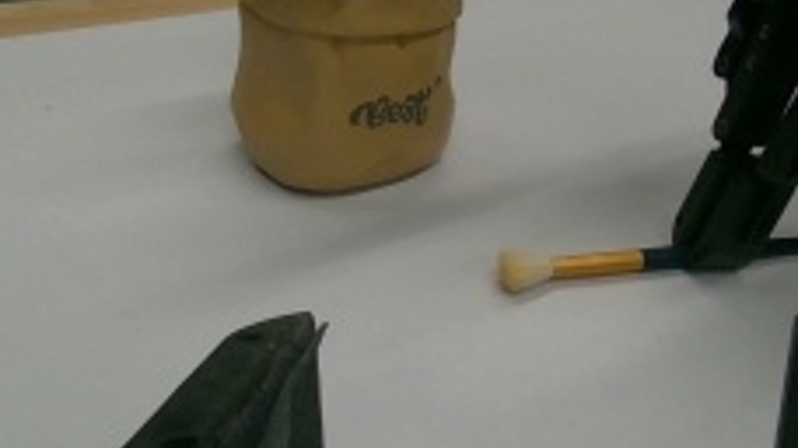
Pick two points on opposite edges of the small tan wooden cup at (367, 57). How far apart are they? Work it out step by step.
Physical span: about 7.4 cm
Edges: (241, 51), (451, 61)
Span in pixels = sqrt((451 - 241)^2 + (61 - 51)^2) = 210 px
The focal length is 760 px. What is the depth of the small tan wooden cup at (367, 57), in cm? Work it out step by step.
Distance from the camera = focal length * physical span / span in pixels = 760 * 7.4 / 210 = 26.8 cm
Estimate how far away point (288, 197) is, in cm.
28.3
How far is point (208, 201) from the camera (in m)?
0.273
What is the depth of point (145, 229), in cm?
25.6
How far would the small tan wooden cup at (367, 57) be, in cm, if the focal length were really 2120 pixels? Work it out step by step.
Distance from the camera = focal length * physical span / span in pixels = 2120 * 7.4 / 210 = 74.7 cm
